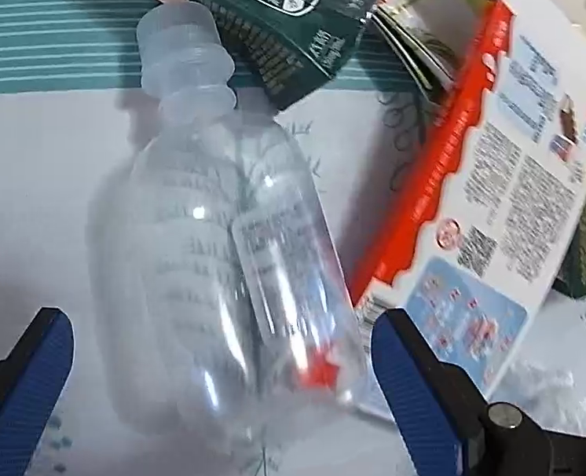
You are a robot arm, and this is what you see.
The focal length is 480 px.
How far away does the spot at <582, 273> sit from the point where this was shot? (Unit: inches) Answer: 7.5in
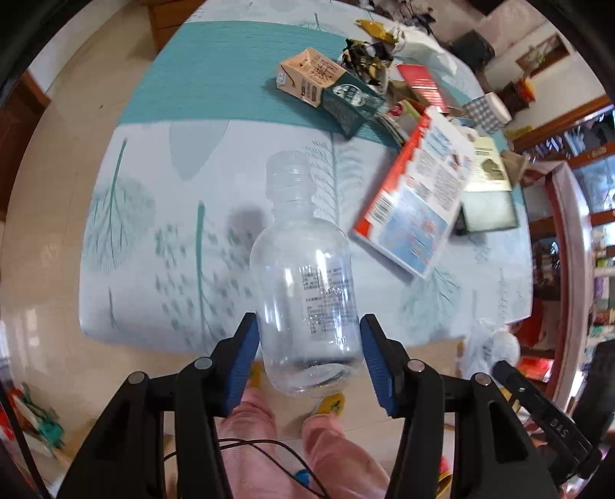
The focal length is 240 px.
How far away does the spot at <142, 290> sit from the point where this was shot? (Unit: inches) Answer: 5.9in
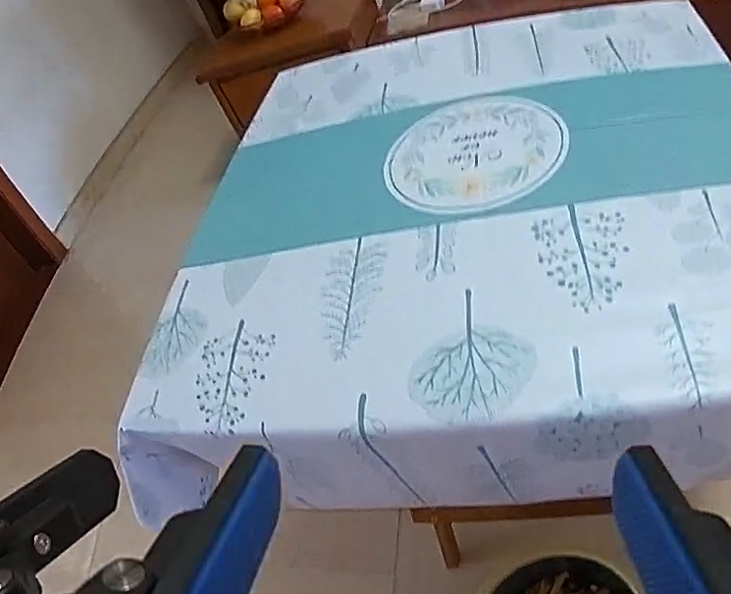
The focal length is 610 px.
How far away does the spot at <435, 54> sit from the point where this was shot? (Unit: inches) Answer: 32.1in
